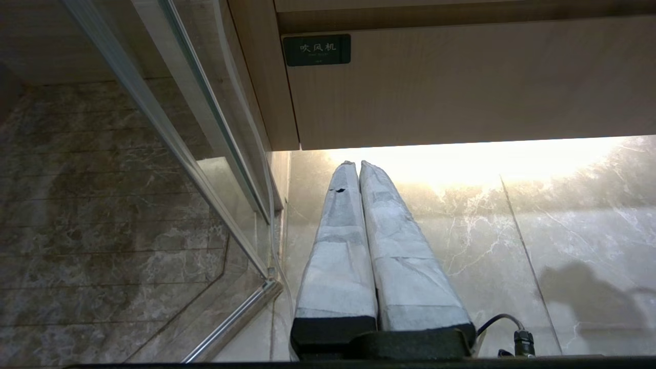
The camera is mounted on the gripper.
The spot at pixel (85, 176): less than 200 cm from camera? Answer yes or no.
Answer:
yes
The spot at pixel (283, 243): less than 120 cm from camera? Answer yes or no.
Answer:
yes
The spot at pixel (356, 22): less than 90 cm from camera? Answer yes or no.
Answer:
yes
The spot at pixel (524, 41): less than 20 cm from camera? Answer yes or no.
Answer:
no
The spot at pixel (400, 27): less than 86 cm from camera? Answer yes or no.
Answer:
yes
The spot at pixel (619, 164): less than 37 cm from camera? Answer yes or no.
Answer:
no
